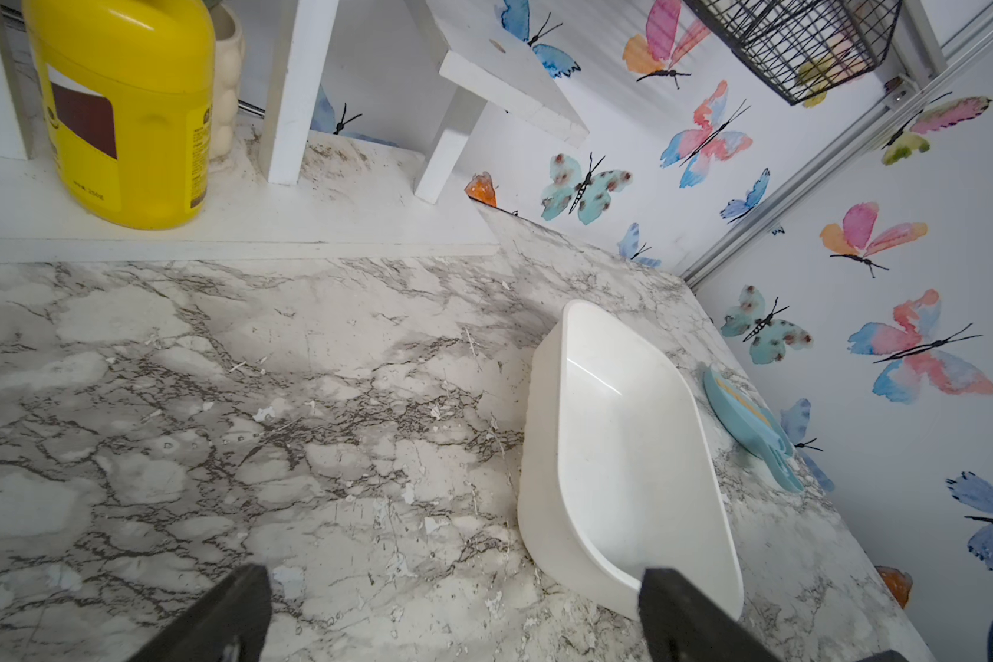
| alignment offset from the gripper's centerline to the white stand @ (285, 156) | Left 13.1 cm, up 8.2 cm |
| the yellow bottle @ (120, 55) sideways distance from gripper | Left 14.5 cm |
| TCP to the yellow bottle @ (120, 55) along tool axis | 14.8 cm |
| fingers-to-yellow bottle @ (120, 55) vertical offset, tool frame | Up 12.1 cm |
| forward gripper travel left to the white stand @ (285, 156) | 28.0 cm |
